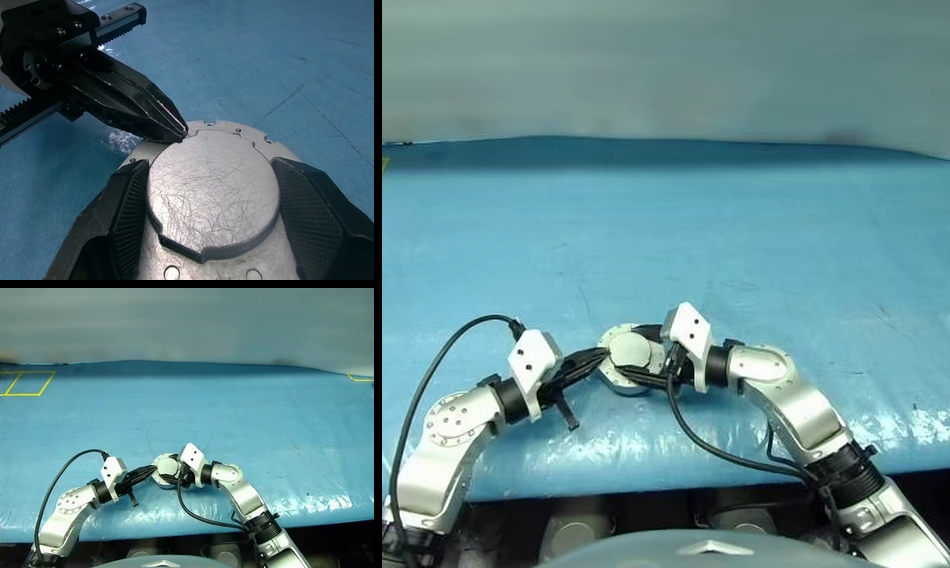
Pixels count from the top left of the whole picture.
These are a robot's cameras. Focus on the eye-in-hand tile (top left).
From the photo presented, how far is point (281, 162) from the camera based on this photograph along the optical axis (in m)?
0.09

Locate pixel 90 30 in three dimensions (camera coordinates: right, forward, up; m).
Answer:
(-0.050, 0.120, 0.059)

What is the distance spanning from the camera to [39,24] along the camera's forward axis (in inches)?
4.13

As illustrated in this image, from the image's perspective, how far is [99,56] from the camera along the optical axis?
0.12 m

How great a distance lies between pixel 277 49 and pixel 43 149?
0.24m

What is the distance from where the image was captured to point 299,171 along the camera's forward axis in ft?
0.27

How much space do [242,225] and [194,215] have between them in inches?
0.68

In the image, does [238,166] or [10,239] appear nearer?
[238,166]

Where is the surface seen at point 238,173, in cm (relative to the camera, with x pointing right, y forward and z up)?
(2.2, 9.4, -1.3)

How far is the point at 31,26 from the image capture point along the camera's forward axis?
0.10 metres

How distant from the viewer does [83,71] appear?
0.377 ft

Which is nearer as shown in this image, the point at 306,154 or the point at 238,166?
the point at 238,166

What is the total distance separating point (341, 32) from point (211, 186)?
0.28 m

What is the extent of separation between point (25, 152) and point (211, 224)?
0.16 m

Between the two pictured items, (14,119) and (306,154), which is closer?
(14,119)

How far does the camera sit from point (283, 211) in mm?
87

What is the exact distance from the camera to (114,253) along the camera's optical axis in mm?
63
